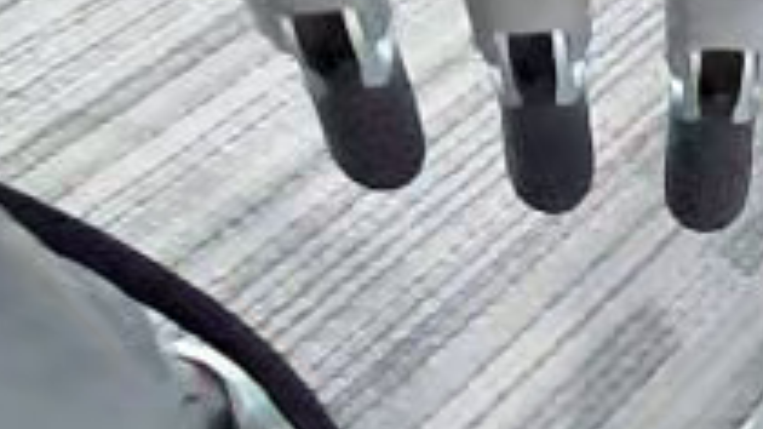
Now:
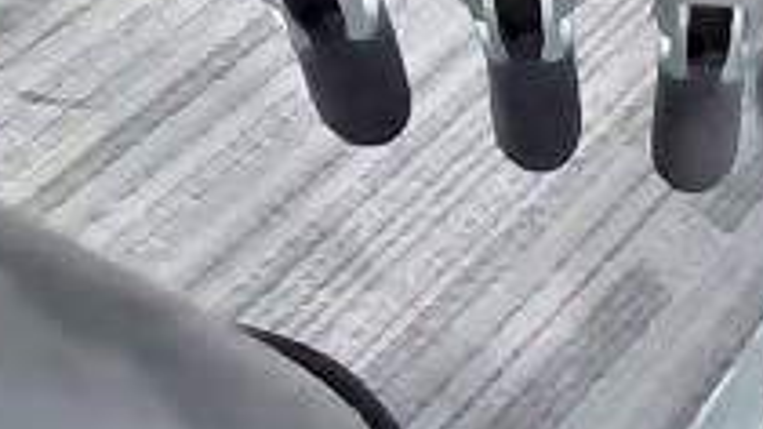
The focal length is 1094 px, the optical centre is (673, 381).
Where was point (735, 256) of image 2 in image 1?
[753, 302]
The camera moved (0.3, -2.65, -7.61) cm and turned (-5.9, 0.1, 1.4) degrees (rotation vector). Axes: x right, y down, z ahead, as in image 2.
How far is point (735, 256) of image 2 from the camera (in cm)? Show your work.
Match in image 1: (753, 302)
Lens distortion: small
Without the rotation = (753, 302) rotated by (5.9, -0.1, -1.4) degrees = (749, 186)
Disparity in y = 186 - 256 = -70 px
Pixels from centre = 186 - 381 = -195 px
Depth = (focal length · move down - pixels from centre · move ahead) / disparity = (1094 · (-2.65) - (-195) · (-7.61)) / (-70) = (-2899.1 - 1483.95) / (-70) = -4383.05 / (-70) = 62.6 cm
